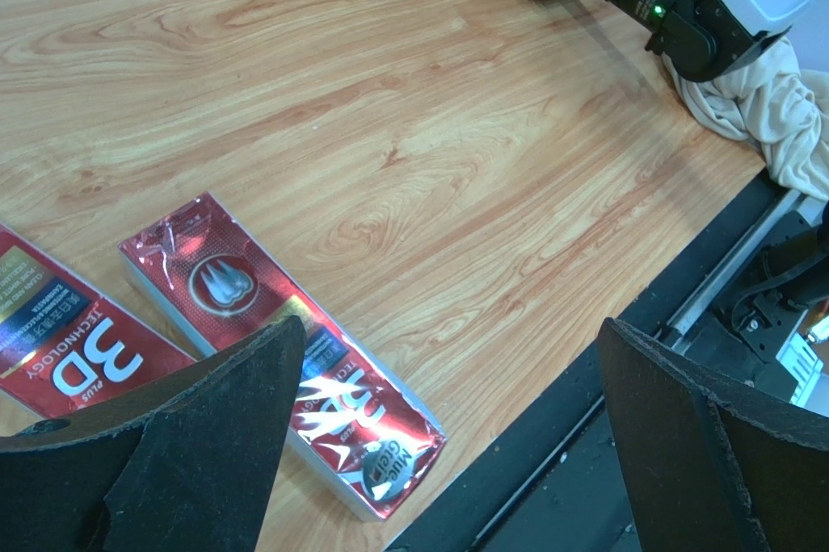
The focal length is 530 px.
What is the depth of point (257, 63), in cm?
38.6
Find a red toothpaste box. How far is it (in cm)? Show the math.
Location: (365, 436)
Opposite edges: (161, 219), (415, 486)
Apparent size = √((415 - 161)² + (486 - 219)²) = 369 px
Physical size ≈ 19.3 cm
Depth = focal length · physical size / apparent size = 530 · 19.3 / 369 = 27.7 cm
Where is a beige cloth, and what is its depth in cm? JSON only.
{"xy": [803, 113], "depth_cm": 56.4}
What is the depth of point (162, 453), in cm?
7.6
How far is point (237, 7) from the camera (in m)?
0.400
